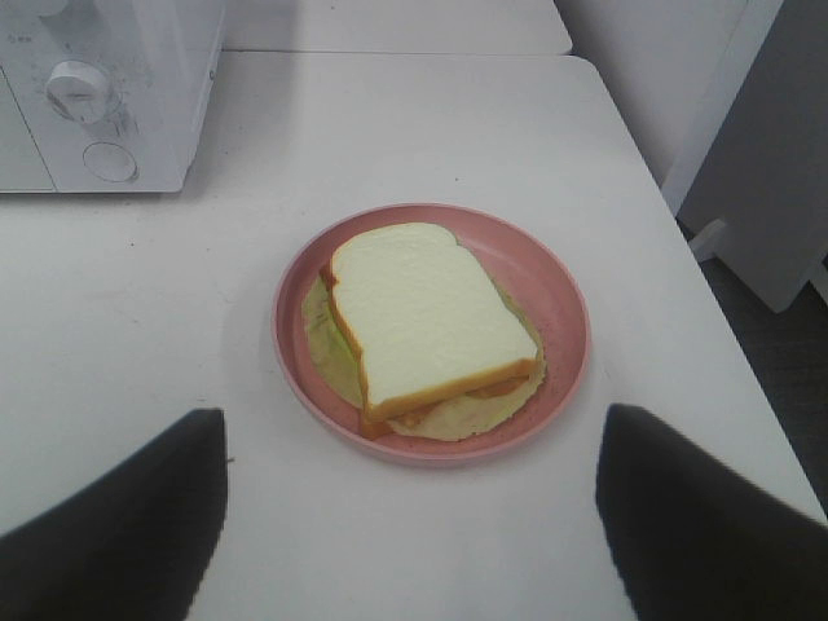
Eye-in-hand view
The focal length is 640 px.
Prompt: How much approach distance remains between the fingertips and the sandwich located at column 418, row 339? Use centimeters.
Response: about 24.3cm

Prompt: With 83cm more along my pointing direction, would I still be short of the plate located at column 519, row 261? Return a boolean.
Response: false

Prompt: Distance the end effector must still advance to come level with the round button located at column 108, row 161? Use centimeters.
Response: about 38.4cm

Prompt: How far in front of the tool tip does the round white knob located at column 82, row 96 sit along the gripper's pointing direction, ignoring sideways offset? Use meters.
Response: about 0.340m

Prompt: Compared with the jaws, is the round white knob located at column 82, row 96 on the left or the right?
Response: left

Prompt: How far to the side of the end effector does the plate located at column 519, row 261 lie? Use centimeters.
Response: 8.5cm right

